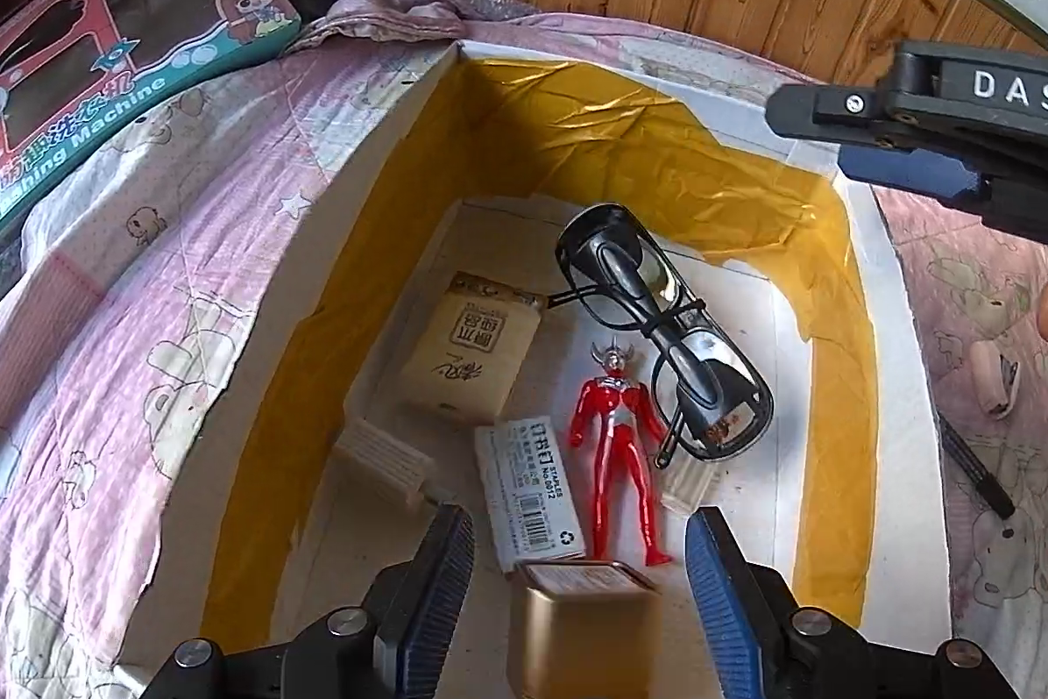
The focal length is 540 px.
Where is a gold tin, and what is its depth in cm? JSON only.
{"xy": [579, 662], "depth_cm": 14.9}
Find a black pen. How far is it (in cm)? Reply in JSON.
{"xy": [977, 469], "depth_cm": 28.4}
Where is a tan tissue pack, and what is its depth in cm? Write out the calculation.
Pixel: (474, 346)
Opposite edges: (424, 329), (519, 369)
Apparent size = √((519 - 424)² + (369 - 329)²) = 103 px
True size ≈ 5.2 cm
Distance = focal length · true size / apparent size = 540 · 5.2 / 103 = 27.3 cm
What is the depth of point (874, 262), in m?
0.211
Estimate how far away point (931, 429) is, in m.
0.152
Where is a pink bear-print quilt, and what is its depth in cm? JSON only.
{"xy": [141, 329], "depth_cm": 26.0}
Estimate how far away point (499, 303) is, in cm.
27.2
